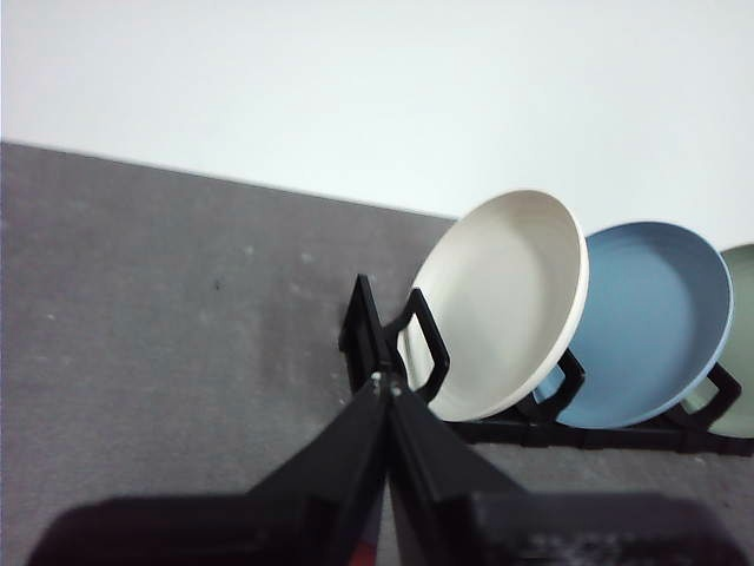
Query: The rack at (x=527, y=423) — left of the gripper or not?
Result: no
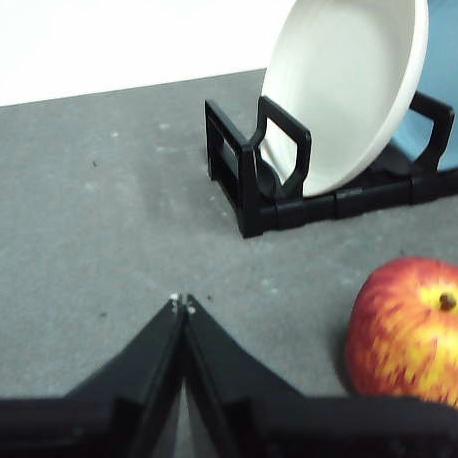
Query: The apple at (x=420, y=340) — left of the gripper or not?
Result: no
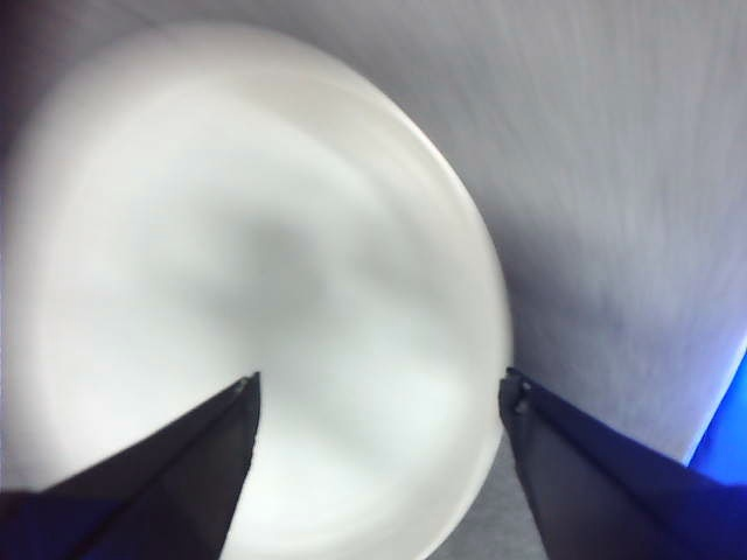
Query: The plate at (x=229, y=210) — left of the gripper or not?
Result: yes
